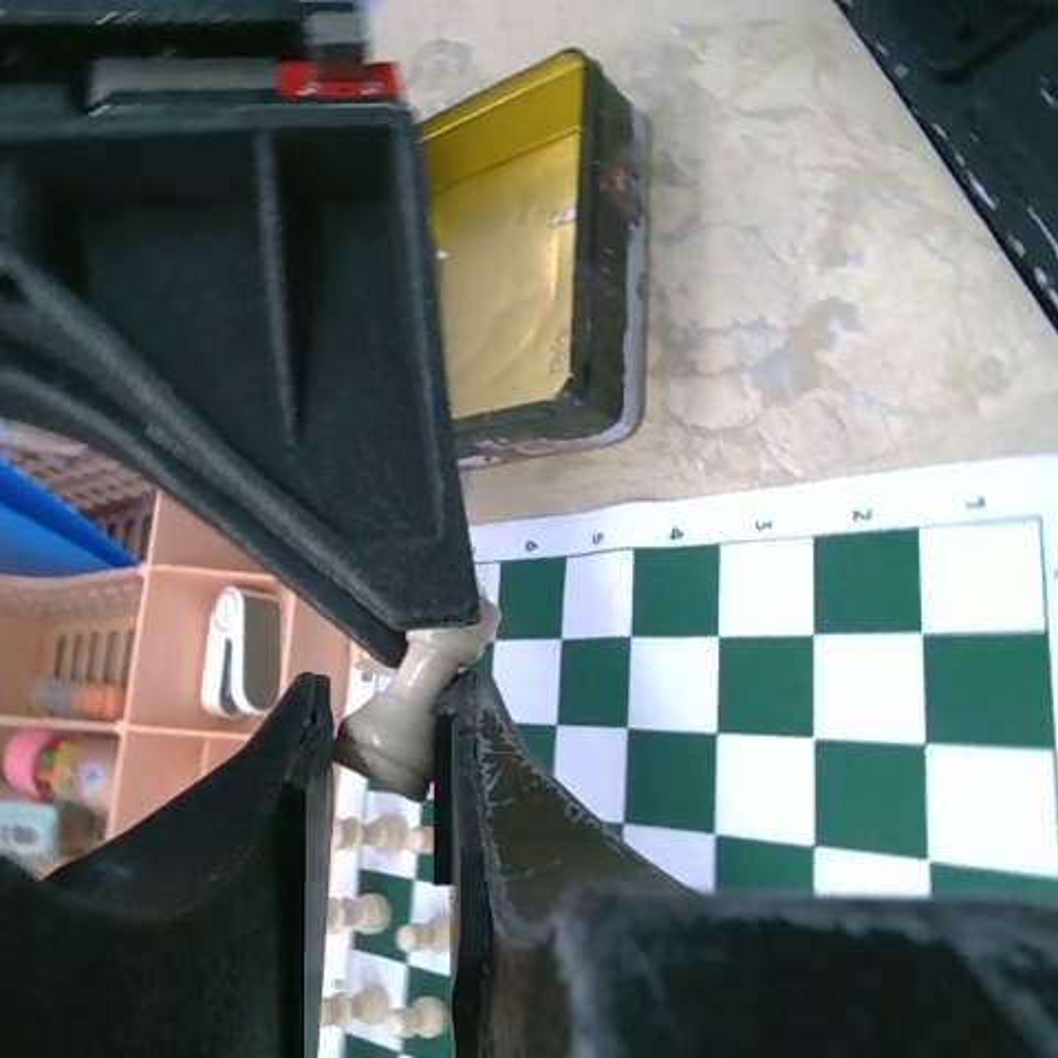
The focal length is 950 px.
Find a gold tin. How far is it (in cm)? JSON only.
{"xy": [534, 148], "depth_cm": 48.3}
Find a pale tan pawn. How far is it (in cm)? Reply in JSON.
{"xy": [360, 913], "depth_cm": 43.1}
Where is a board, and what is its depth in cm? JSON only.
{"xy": [807, 666], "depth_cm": 34.1}
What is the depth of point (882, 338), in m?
0.353
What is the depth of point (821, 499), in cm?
35.3
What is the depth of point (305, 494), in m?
0.135
